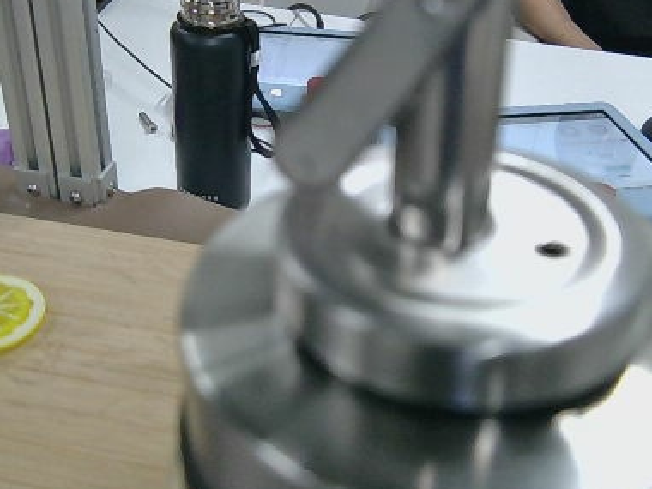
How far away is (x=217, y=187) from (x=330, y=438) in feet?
1.96

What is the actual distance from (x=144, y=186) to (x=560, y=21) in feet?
3.20

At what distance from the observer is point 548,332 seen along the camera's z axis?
0.14 metres

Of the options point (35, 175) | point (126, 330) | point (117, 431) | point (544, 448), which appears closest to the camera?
point (544, 448)

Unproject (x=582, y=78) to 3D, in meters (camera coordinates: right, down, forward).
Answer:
(0.346, -0.225, 1.060)

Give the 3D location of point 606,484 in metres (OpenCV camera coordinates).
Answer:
(0.048, 0.041, 0.137)

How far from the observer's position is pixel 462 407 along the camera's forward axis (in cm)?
13.9

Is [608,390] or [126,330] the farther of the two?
[126,330]

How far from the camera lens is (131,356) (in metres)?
0.44

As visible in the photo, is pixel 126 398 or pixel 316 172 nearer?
pixel 316 172

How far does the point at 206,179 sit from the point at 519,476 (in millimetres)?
606

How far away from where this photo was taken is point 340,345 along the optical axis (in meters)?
0.14

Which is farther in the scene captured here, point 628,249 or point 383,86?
point 628,249

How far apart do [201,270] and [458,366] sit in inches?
2.51

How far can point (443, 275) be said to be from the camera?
14.7 cm

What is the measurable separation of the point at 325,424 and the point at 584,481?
1.79 inches

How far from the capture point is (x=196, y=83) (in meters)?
0.67

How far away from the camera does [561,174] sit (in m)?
0.17

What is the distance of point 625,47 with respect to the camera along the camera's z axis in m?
1.46

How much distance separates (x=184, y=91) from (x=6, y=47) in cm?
18.7

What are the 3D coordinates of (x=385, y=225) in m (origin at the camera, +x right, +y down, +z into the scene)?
(0.012, -0.004, 0.157)

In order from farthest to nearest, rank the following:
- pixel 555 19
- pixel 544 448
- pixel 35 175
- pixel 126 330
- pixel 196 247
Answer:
1. pixel 555 19
2. pixel 35 175
3. pixel 196 247
4. pixel 126 330
5. pixel 544 448

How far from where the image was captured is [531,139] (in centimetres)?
85.6
